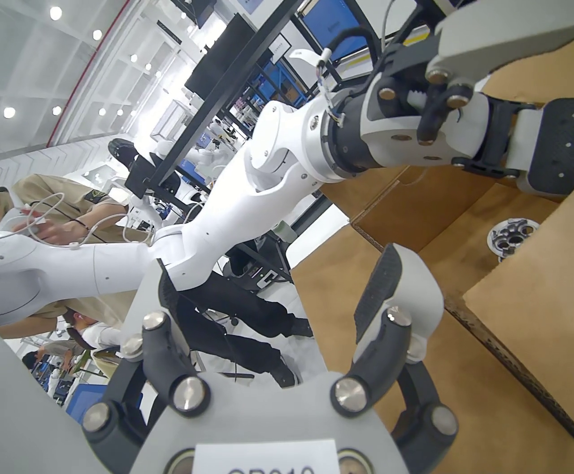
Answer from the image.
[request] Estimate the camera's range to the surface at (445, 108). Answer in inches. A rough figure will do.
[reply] 4 in
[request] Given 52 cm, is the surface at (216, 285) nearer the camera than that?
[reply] no
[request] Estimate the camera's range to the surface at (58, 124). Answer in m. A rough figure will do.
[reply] 3.66 m
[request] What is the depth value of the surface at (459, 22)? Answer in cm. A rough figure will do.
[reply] 7 cm
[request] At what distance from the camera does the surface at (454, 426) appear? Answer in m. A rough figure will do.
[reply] 0.06 m
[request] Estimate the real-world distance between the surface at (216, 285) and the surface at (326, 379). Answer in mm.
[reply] 879 mm
